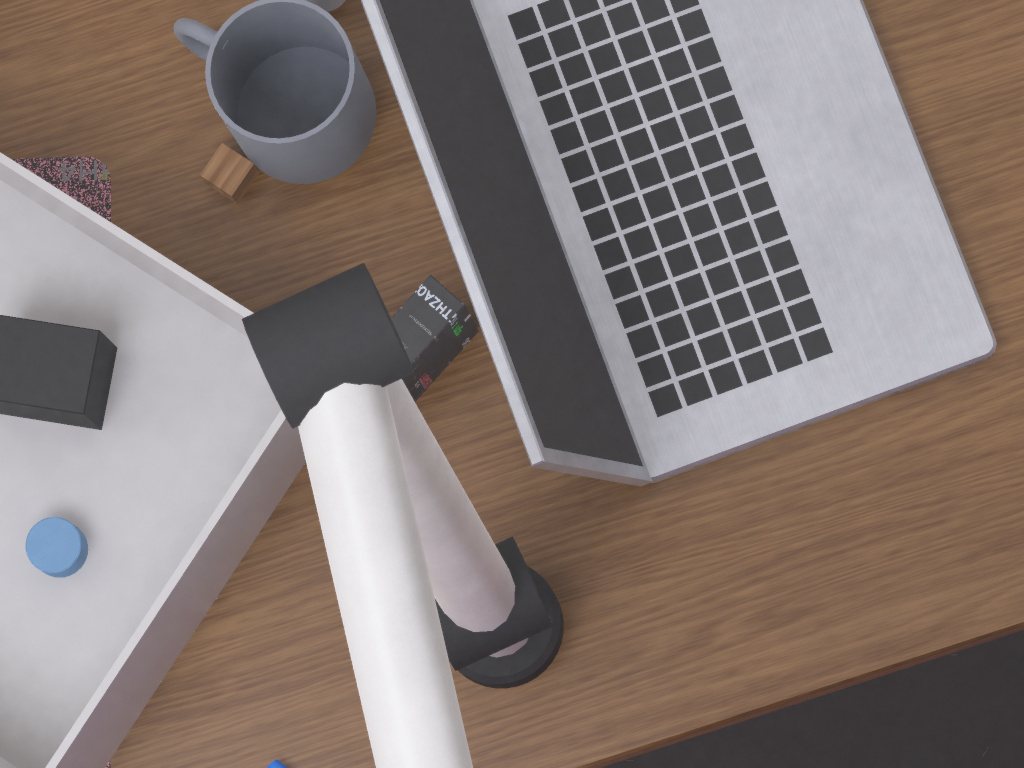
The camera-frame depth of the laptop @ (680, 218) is 2.47 m.
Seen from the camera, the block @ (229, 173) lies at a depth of 2.49 m.
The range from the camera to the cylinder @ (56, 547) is 2.46 m.
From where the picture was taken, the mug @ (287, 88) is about 2.52 m away.
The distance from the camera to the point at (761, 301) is 2.46 m.
